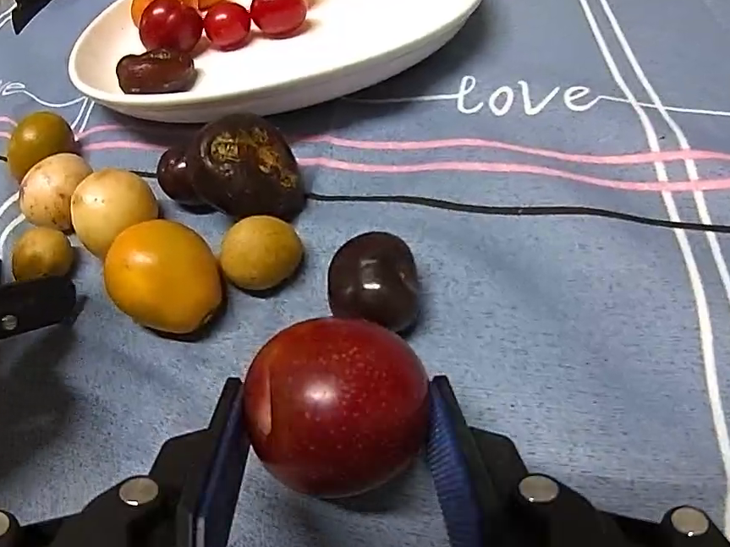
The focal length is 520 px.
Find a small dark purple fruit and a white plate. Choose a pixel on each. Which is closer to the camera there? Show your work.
Small dark purple fruit: pixel (373, 270), depth: about 15.2 cm
White plate: pixel (373, 23), depth: about 28.4 cm
Depths: 15.2 < 28.4
Closer: small dark purple fruit
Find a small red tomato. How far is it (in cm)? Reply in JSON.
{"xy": [279, 8], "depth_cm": 27.3}
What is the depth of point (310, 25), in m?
0.294
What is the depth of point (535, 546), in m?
0.068
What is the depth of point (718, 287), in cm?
14.2
